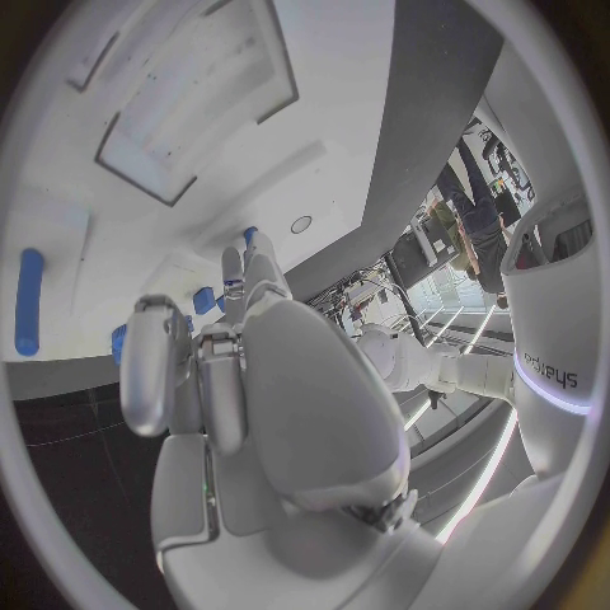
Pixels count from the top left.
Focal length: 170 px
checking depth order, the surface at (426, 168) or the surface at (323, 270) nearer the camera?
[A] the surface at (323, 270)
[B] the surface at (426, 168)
[B]
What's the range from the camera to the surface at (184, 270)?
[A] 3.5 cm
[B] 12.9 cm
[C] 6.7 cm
[B]
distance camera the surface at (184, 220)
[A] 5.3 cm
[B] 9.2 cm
[B]
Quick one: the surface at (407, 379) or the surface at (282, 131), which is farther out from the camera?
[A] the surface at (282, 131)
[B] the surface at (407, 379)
[B]
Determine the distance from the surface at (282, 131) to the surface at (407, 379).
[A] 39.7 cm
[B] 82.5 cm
[A]
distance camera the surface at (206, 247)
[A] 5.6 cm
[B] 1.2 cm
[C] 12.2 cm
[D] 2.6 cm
[C]
